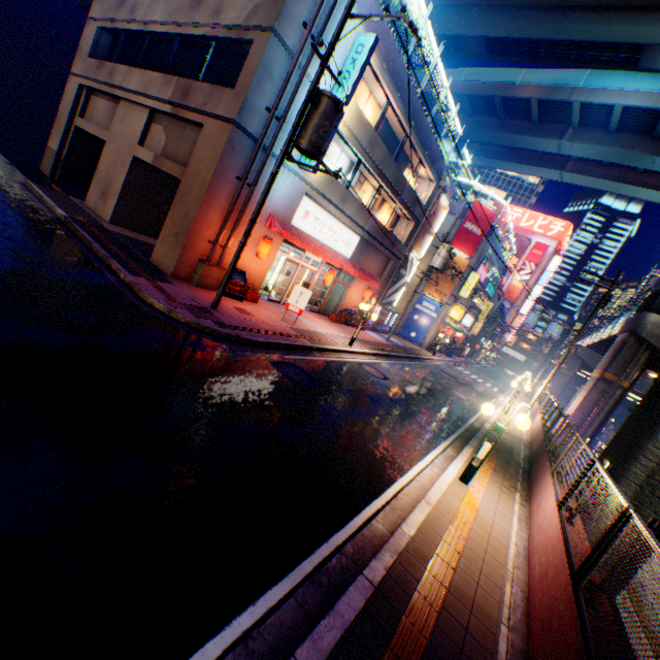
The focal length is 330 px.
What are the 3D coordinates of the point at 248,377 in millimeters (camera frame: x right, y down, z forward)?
(-1991, 1165, 8016)

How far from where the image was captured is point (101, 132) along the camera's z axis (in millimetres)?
16828

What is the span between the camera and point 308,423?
740 centimetres

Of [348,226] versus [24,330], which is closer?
[24,330]

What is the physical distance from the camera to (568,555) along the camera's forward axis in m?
4.61

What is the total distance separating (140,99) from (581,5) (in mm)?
26794

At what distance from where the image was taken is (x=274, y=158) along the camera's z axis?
12789 mm

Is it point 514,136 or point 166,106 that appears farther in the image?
point 514,136

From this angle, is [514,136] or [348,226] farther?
[514,136]

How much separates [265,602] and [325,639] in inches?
27.0

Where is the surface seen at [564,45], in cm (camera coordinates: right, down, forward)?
(1812, -2194, 2548)

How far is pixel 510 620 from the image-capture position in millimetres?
4527

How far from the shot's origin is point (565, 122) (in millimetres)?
30828

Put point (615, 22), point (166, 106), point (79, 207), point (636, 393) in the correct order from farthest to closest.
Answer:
point (636, 393), point (615, 22), point (79, 207), point (166, 106)

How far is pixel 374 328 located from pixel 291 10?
19202 millimetres

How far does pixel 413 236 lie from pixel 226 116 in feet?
54.4

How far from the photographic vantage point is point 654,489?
30.3 ft

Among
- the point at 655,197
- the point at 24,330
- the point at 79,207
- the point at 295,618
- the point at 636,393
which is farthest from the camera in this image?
the point at 636,393

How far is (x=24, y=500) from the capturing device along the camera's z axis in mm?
3186

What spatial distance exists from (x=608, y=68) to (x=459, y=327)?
80.9ft

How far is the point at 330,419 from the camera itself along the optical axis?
26.7ft

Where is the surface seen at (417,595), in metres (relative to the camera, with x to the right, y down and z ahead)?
(1.09, 3.33, 4.14)

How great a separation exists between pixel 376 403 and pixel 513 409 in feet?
56.6
